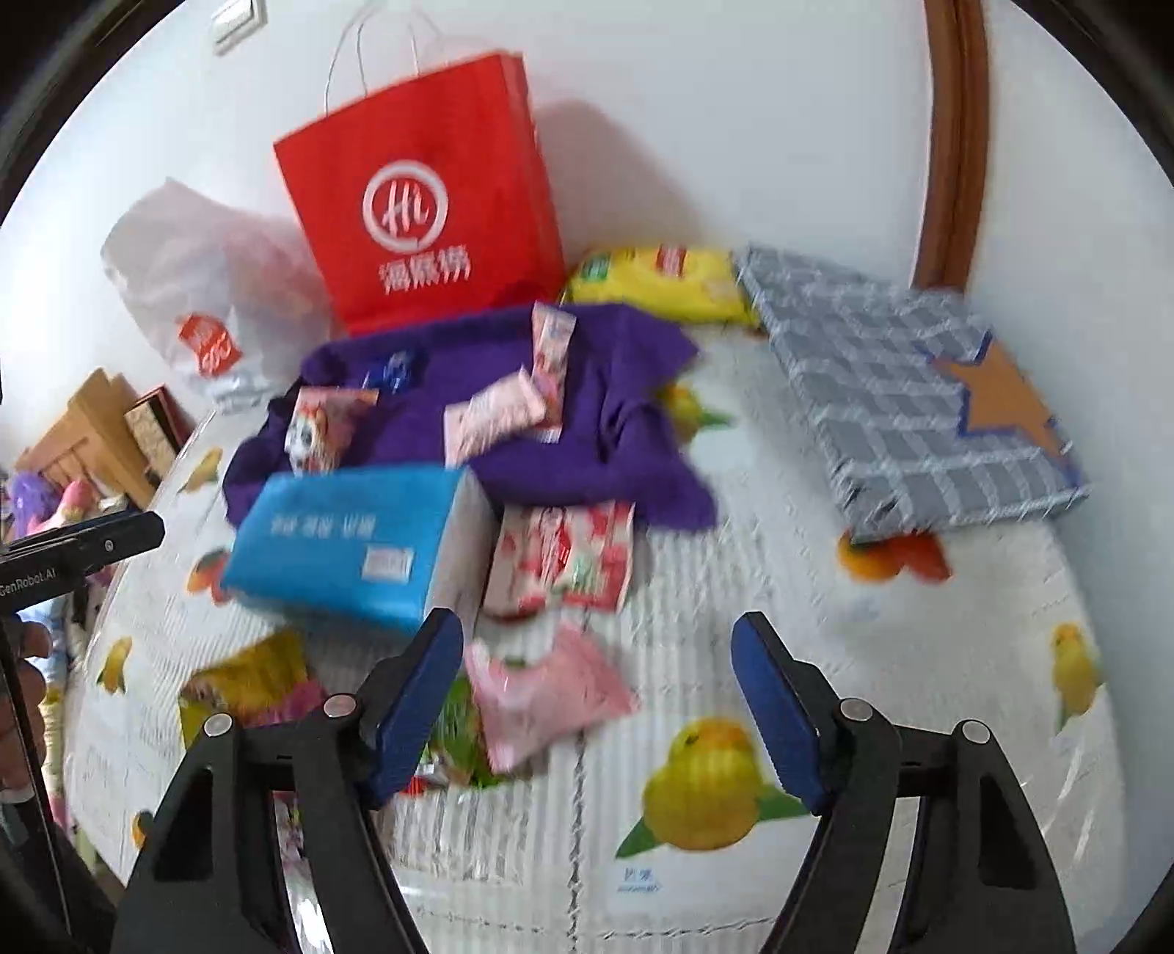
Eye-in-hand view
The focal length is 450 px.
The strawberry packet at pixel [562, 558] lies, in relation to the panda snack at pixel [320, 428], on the right side of it in the image.
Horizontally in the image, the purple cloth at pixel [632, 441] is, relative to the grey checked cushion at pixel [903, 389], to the left.
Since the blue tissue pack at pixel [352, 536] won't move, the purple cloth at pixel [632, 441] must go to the left in the image to meet it.
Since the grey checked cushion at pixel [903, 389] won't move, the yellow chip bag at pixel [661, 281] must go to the right in the image to meet it.
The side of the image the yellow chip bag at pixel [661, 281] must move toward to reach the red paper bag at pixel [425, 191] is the left.
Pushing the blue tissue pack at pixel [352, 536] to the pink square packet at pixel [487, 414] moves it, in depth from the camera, farther
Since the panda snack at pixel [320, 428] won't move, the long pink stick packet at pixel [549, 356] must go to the left in the image to meet it.
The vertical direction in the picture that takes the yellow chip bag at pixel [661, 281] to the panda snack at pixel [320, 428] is down.
